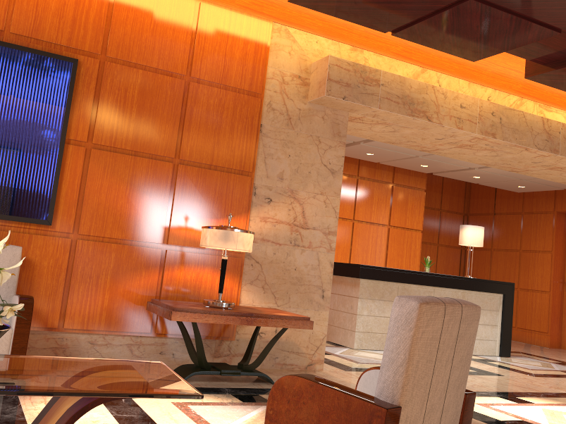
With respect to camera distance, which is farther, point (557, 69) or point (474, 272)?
point (474, 272)

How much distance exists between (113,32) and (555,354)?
30.9ft

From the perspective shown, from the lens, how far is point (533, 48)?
6.04m

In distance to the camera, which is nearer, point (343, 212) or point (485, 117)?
point (485, 117)

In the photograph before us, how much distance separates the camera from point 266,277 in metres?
6.24

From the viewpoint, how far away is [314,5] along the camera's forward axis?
5351 millimetres

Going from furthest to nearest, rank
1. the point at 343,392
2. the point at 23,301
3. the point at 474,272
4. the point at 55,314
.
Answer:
the point at 474,272
the point at 55,314
the point at 23,301
the point at 343,392

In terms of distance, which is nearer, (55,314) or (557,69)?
(55,314)

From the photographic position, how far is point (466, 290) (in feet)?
31.2

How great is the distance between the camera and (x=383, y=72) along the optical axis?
257 inches

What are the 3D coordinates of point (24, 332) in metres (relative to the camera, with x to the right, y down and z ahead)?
(-1.84, 0.86, 4.48)

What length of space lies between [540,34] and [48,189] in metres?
4.46

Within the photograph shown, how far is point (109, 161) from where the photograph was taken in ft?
18.1

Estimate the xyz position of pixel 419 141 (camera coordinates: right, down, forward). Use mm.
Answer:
(1714, -880, 7805)

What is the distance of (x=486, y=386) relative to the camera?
22.0 ft

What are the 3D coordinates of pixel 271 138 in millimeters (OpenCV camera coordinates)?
(-122, -747, 6299)

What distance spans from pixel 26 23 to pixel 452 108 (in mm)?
4453

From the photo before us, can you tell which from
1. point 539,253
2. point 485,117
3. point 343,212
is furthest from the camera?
point 539,253

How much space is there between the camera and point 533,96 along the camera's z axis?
8026mm

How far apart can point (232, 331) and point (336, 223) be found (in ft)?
5.18

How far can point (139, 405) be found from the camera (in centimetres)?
421

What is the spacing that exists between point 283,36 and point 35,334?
12.1ft

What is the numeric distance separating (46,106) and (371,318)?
5.29 m
